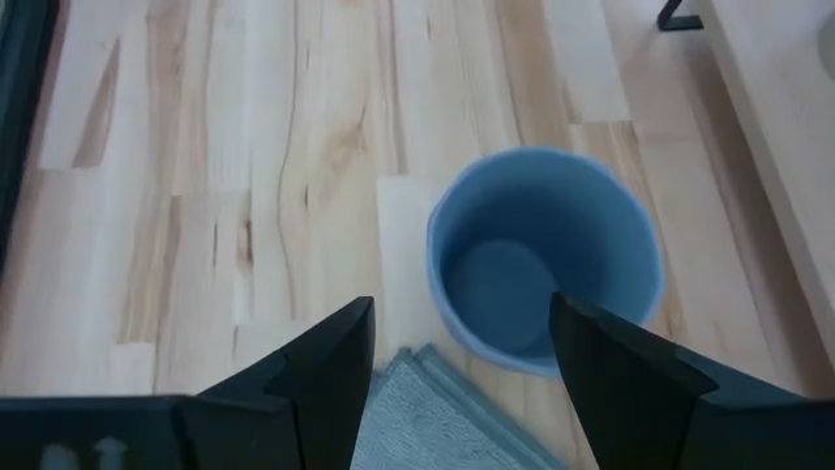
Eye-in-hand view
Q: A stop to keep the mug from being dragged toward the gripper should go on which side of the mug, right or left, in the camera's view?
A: Left
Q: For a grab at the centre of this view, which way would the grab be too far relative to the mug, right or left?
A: Left
